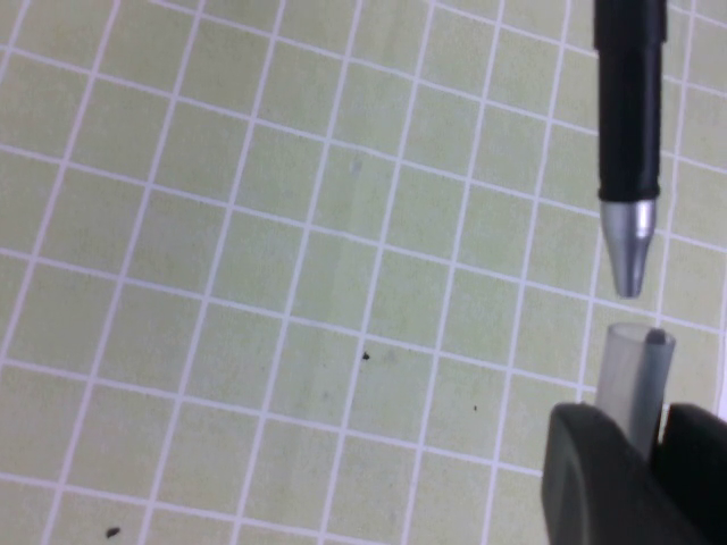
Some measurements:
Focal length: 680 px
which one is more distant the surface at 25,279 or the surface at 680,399 the surface at 680,399
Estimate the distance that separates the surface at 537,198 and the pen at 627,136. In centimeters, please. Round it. roughly 29 cm
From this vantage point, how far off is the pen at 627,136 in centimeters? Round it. roughly 10 cm
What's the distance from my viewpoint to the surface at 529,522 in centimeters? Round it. roughly 34 cm
